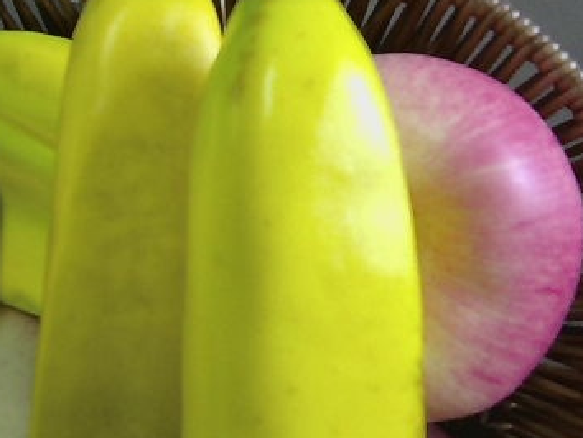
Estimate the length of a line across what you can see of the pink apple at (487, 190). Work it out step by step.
Real span ≈ 6.6 cm
Edges: (469, 69), (517, 385)
Span in pixels = √((517 − 469)² + (385 − 69)²) = 320 px
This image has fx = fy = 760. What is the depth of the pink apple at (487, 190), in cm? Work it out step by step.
Distance = focal length × real span / span in pixels = 760 × 6.6 / 320 = 15.7 cm
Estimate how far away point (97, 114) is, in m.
0.15
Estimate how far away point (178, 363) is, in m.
0.14
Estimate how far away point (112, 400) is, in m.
0.14
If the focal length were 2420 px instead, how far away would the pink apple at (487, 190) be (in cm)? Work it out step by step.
Distance = focal length × real span / span in pixels = 2420 × 6.6 / 320 = 49.9 cm
